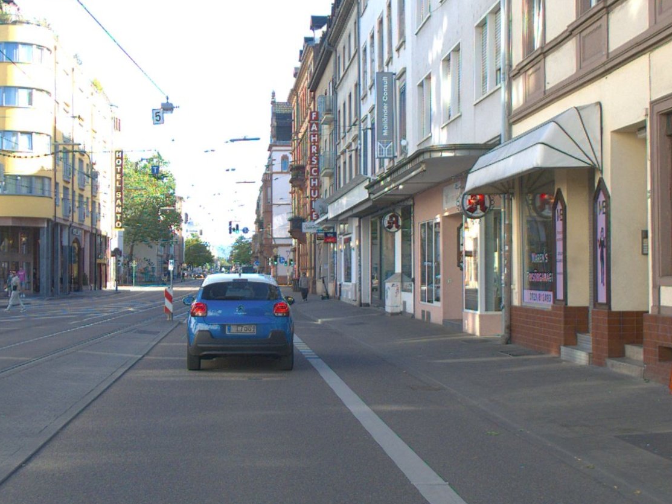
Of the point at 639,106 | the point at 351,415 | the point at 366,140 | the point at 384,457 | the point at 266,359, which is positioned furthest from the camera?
the point at 366,140

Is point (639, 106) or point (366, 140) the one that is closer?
point (639, 106)

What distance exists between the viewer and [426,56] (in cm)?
2777

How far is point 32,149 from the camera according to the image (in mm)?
62380

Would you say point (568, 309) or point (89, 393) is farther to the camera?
point (568, 309)

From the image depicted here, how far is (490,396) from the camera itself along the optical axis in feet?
40.1

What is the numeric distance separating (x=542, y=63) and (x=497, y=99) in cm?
300

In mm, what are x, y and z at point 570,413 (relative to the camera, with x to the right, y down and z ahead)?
(2504, 1643, 10629)

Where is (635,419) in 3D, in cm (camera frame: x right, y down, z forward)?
(301, 162, 1009)

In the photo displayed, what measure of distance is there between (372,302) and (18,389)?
90.1 ft

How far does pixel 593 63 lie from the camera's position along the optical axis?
14.9m

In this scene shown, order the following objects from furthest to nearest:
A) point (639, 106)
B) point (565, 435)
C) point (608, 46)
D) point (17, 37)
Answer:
point (17, 37), point (608, 46), point (639, 106), point (565, 435)

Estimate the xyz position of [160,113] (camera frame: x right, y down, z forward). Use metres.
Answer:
(-4.73, -3.55, 25.99)

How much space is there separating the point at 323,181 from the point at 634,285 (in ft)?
154

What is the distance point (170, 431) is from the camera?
9421mm

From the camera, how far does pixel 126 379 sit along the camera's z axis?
14.0 metres

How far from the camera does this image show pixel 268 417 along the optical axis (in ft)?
34.2

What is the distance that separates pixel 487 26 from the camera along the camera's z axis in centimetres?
2126

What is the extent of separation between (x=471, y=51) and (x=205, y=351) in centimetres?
1108

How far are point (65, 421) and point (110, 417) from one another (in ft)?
1.68

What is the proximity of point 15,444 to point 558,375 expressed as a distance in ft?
26.6

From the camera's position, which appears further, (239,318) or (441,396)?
(239,318)

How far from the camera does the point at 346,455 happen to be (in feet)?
27.1
